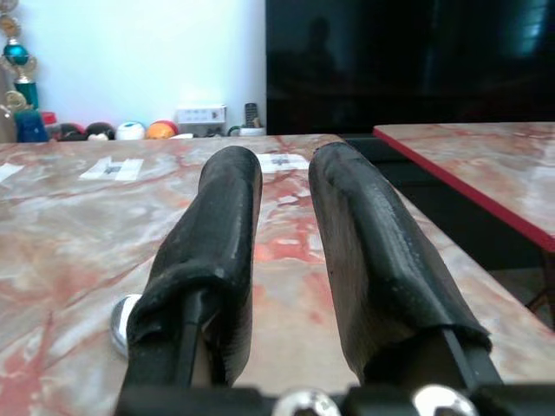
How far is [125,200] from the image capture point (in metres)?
0.490

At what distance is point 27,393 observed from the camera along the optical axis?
0.223 meters

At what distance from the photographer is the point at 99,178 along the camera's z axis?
56.8cm

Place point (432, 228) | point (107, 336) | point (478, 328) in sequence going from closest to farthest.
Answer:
point (478, 328) → point (107, 336) → point (432, 228)

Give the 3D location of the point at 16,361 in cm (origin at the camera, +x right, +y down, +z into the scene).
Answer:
(-18.6, 11.5, 24.5)

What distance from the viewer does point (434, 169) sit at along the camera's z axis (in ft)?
2.016

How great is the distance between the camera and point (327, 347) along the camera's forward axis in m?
0.258

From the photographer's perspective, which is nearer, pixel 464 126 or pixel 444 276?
pixel 444 276

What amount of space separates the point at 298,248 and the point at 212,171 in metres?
0.306

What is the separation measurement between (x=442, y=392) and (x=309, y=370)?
20.2 centimetres

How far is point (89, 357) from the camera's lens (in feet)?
0.814

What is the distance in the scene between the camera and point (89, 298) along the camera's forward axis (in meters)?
0.304

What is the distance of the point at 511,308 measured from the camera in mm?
300

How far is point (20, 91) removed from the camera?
3.641ft

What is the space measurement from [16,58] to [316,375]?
4.305 feet

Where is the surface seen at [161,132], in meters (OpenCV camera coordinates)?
(-0.389, -0.232, 1.162)

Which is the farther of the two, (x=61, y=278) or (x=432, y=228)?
(x=432, y=228)

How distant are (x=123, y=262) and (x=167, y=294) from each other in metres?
0.322

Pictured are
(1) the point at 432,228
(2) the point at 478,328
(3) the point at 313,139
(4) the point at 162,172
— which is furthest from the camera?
(3) the point at 313,139

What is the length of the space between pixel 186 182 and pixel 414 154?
1.437ft

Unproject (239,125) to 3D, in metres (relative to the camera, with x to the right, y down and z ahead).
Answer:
(-0.139, -0.283, 1.287)

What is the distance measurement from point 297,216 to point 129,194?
253 millimetres

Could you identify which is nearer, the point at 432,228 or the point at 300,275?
the point at 300,275
